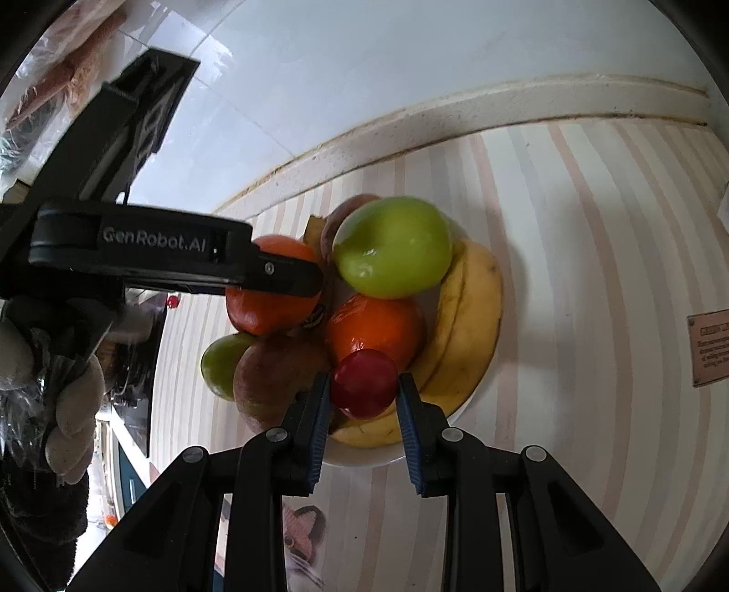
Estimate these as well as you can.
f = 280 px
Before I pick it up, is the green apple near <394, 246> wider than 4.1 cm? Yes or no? Yes.
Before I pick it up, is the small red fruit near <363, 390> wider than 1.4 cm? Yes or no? Yes.
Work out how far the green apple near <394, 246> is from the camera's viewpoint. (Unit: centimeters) 12.6 cm.
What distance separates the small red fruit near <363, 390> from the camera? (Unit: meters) 0.109 m.
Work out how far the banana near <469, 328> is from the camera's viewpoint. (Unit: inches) 5.0 in.
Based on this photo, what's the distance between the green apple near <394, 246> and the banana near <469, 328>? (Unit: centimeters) 5.3 cm.
